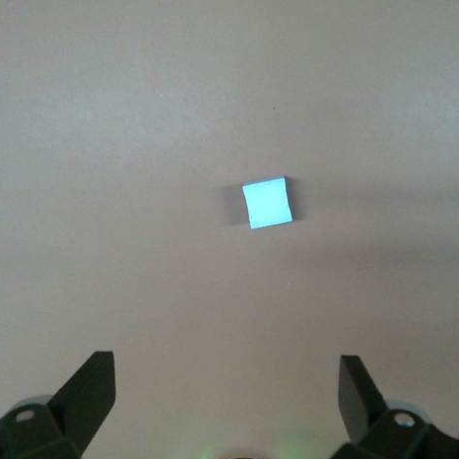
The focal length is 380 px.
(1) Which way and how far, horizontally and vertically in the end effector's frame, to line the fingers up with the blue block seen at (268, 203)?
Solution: Right by 3.4 centimeters, up by 7.0 centimeters
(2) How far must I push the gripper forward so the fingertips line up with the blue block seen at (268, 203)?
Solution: 38.4 centimeters
